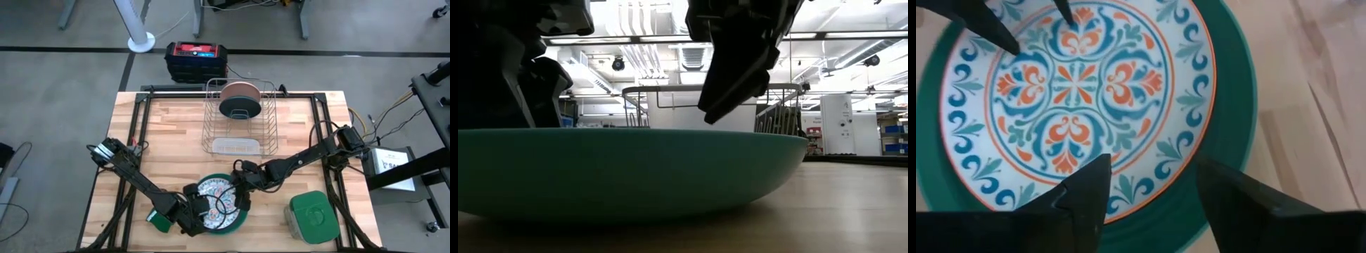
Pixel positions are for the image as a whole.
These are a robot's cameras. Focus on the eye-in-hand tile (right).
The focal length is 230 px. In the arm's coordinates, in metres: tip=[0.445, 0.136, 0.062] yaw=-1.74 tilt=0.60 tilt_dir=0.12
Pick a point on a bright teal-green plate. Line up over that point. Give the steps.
Bright teal-green plate: at (1232, 105)
Going straight down, the gripper lands at: (1168, 165)
Gap right in the picture: about 0.042 m
Gap up in the picture: about 0.037 m
Picture right, in the arm's axes = (cos(yaw), sin(yaw)) = (cos(-1.74), sin(-1.74)) = (-0.168, -0.986)
Picture up, in the arm's axes = (-sin(yaw), cos(yaw)) = (0.986, -0.168)
Move = gap right * picture right + gap up * picture up = 0.042 * (-0.168, -0.986) + 0.037 * (0.986, -0.168) = (0.029, -0.048) m
New position = tip + move = (0.445, 0.136) + (0.029, -0.048) = (0.474, 0.088) m
Distance to move = sqrt(0.029^2 + (-0.048)^2) = 0.056 m
Lined up already (within 0.02 m)? 0.056 >= 0.02, so no
